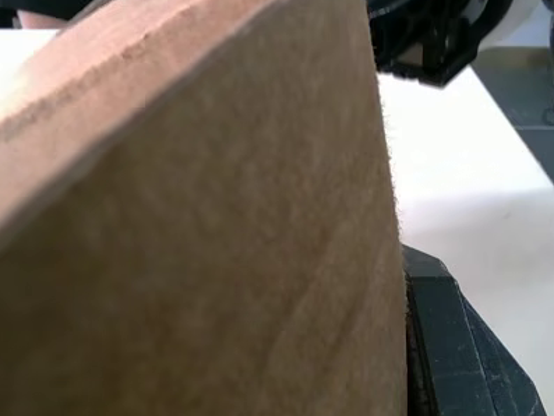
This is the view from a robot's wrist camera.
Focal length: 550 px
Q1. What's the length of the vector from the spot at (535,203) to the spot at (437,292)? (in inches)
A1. 14 in.

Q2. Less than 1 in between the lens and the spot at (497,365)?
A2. No.

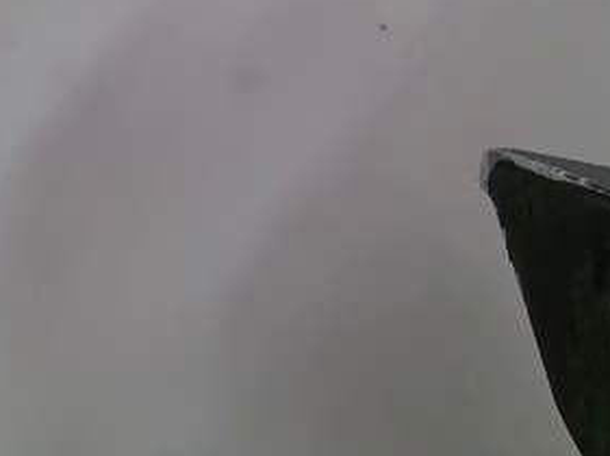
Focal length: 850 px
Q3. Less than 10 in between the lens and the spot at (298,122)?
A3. Yes.

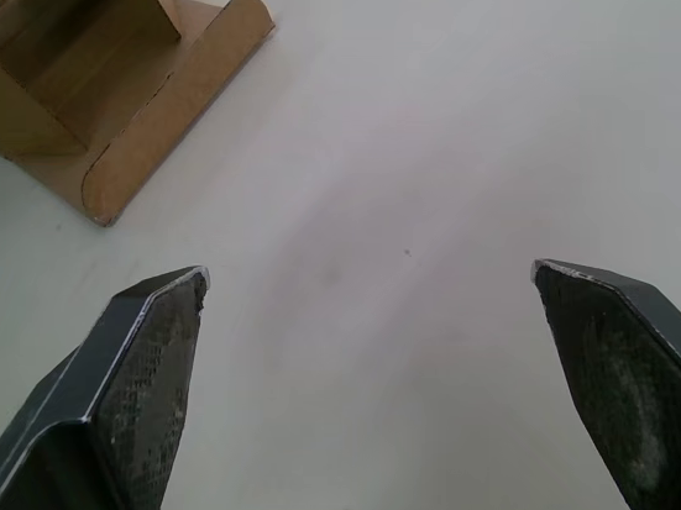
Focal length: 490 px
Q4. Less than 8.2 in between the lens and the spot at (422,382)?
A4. Yes.

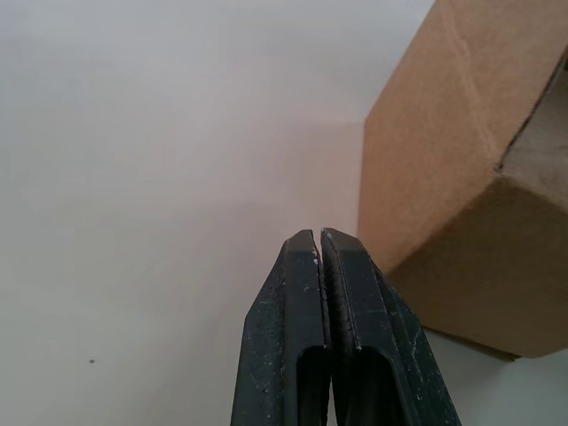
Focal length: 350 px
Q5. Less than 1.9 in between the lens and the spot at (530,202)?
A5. No.

